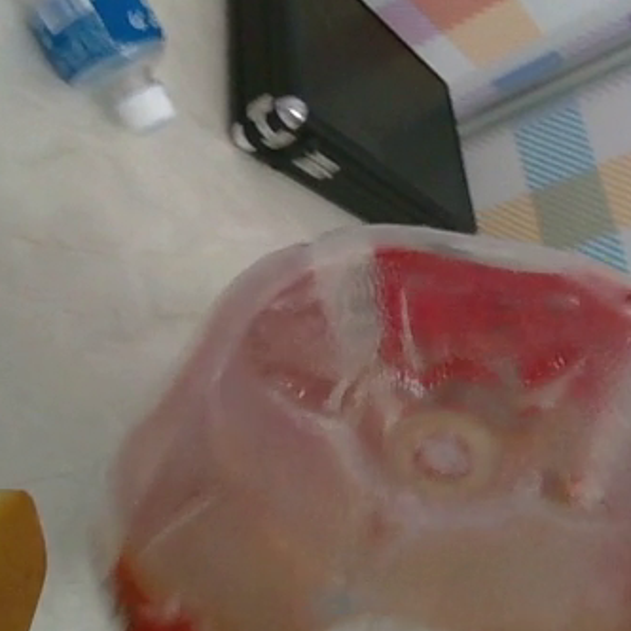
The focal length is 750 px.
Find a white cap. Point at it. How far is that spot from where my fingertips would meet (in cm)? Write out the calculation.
Where the fingertips would meet: pixel (357, 530), depth ≈ 9.3 cm
White cap: pixel (144, 108), depth ≈ 44.2 cm
Ahead = object depth − fingertip depth = 44.2 − 9.3 = 34.9 cm
Right of the fingertips ≈ -12.3 cm
Down from the fingertips ≈ -11.8 cm
Distance = √(ahead² + right² + down²) = √(34.9² + (-12.3)² + (-11.8)²) = 38.8 cm
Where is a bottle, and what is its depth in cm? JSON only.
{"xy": [99, 33], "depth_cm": 41.3}
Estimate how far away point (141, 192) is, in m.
0.466
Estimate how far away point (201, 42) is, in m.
0.577
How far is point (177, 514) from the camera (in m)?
0.062
